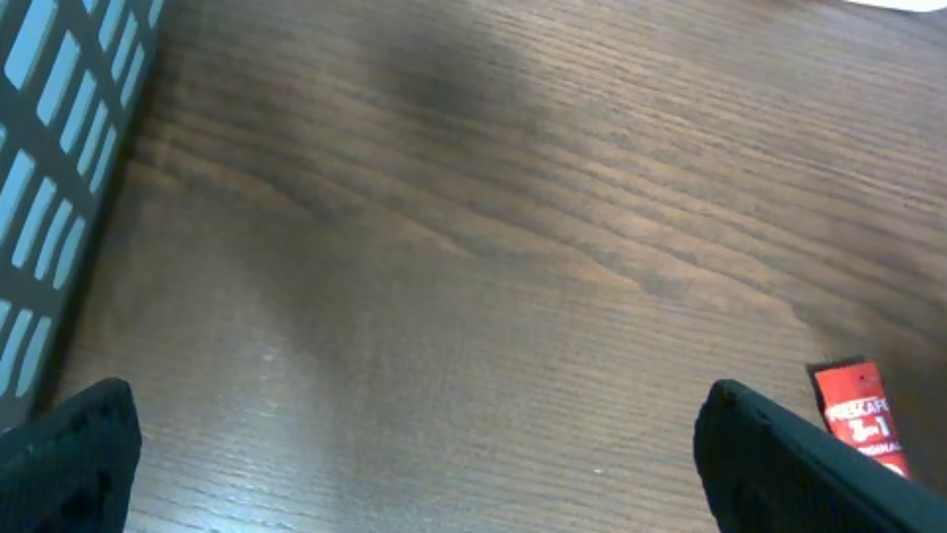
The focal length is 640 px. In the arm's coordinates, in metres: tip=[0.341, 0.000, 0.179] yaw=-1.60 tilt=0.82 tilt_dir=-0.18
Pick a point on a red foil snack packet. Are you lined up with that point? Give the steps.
Red foil snack packet: at (853, 405)
Where the gripper would land if lowered straight down: (336, 421)
Gap right in the picture ≈ 0.244 m
Gap up in the picture ≈ 0.009 m
Picture right, in the arm's axes = (cos(yaw), sin(yaw)) = (cos(-1.60), sin(-1.60)) = (-0.029, -1.000)
Picture up, in the arm's axes = (-sin(yaw), cos(yaw)) = (1.000, -0.029)
Move = gap right * picture right + gap up * picture up = 0.244 * (-0.029, -1.000) + 0.009 * (1.000, -0.029) = (0.002, -0.244) m
Target = tip + move = (0.341, 0.000) + (0.002, -0.244) = (0.343, -0.244) m
Distance to move = sqrt(0.002^2 + (-0.244)^2) = 0.244 m
Lined up (within 0.02 m)? 0.244 >= 0.02, so no
